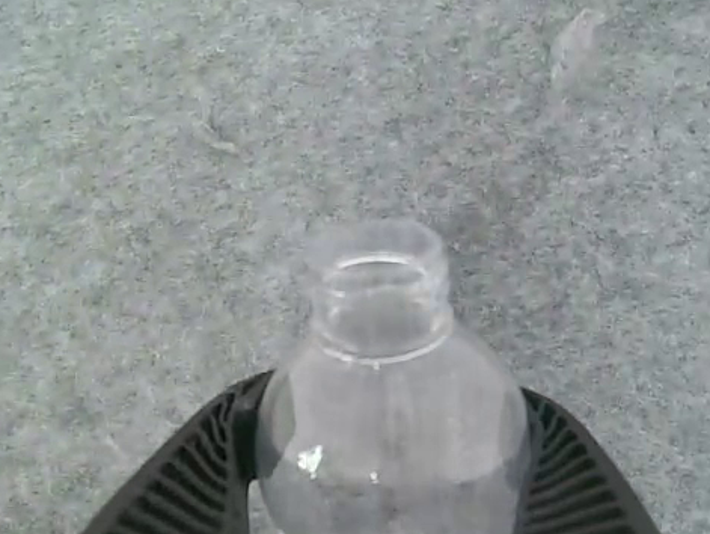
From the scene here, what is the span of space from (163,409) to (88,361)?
39 mm

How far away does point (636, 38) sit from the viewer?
12.96 inches

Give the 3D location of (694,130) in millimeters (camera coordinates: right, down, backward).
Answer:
(154, -62, -303)

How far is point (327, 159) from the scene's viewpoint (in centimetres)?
31.4

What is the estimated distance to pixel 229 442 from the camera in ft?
0.375

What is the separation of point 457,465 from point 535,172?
8.21 inches

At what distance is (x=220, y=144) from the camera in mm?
323

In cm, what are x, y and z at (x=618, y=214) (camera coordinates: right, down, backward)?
(11.4, -2.3, -28.8)

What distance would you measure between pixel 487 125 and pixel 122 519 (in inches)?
10.24

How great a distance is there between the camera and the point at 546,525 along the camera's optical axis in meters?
0.094

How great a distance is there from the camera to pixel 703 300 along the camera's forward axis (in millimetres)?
268

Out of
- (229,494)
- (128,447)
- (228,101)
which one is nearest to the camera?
(229,494)

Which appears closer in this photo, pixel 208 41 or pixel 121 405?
pixel 121 405

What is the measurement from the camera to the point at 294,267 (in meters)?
0.291

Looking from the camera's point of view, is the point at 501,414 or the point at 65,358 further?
the point at 65,358

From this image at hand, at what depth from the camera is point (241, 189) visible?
31.1 cm

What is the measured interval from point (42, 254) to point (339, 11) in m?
0.185
